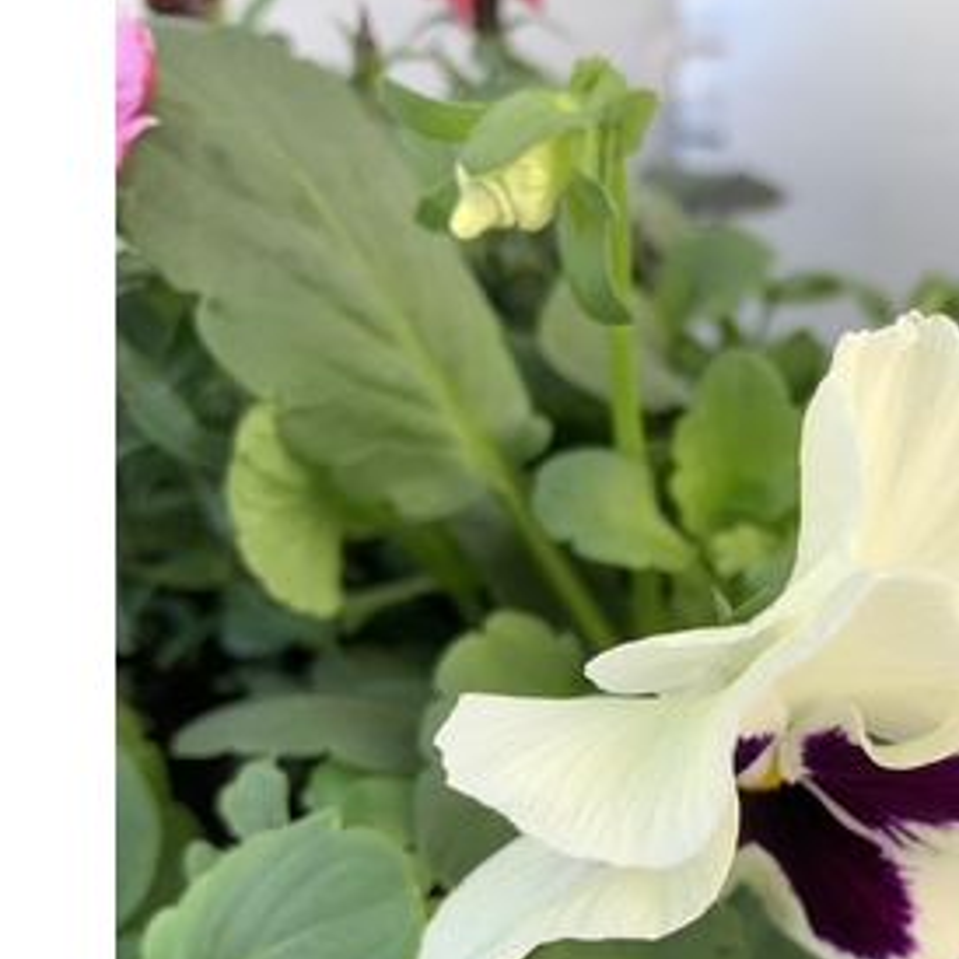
Prompt: From this vantage point, how far off is the surface at <649, 733>?
Response: About 17.0 cm.

Prompt: farther from camera: the green leaf at <323, 274> than the white pansy flower at <834, 708>? Yes or no?
Response: Yes.

Prompt: What's the distance between the green leaf at <323, 274> and the white pansy flower at <834, 708>?
Response: About 7.9 cm.

Prompt: Where along the depth axis is the plant stem at <628, 386>, counting from the camera?
Response: About 22.7 cm.

Prompt: How much distance lies between the plant stem at <628, 386> and the surface at <649, 733>, point to point?
Response: About 6.6 cm.

Prompt: Depth estimate for the surface at <502, 446>, please.
Response: About 24.8 cm.

